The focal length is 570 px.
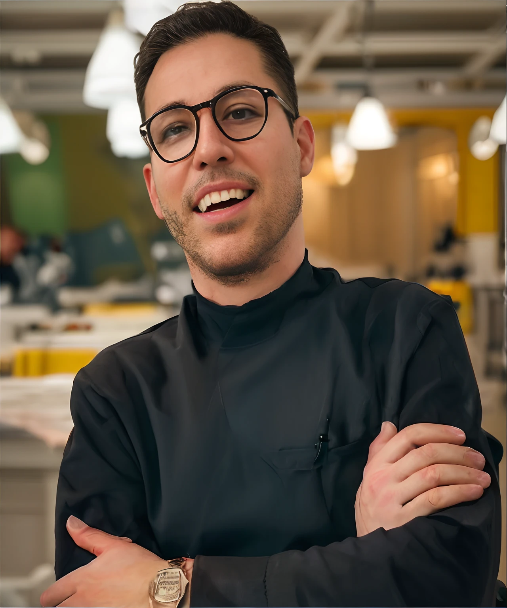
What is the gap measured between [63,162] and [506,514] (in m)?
5.07

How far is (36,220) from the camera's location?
4984mm

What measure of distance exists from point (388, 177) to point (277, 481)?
18.0ft

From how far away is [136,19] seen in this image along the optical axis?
1.44 m

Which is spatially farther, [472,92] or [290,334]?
[472,92]

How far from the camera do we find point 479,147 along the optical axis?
5574 millimetres

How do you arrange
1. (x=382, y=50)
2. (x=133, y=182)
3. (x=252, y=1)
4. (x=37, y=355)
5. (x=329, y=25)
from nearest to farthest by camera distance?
(x=252, y=1) → (x=37, y=355) → (x=329, y=25) → (x=382, y=50) → (x=133, y=182)

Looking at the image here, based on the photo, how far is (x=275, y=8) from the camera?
2.88 meters

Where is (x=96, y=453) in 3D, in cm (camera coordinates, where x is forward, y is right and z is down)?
(89, -24, 23)

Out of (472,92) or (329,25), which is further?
(472,92)

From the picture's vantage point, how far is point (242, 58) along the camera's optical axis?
875mm

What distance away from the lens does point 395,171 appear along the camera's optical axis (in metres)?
5.93

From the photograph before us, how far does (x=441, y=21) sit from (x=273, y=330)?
3577mm

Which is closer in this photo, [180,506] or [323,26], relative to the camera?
[180,506]

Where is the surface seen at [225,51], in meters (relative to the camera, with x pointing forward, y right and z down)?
(0.87, -0.04, -0.39)

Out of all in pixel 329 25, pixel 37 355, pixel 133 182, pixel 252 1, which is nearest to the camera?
pixel 252 1

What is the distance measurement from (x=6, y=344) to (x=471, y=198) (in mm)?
4766

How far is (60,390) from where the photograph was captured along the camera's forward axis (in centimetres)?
202

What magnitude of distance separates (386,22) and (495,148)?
2260 mm

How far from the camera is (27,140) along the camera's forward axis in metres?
5.02

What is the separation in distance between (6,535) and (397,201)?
17.1 feet

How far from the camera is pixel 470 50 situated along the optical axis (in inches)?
184

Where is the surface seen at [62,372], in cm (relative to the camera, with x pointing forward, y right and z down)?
(245, -82, 30)
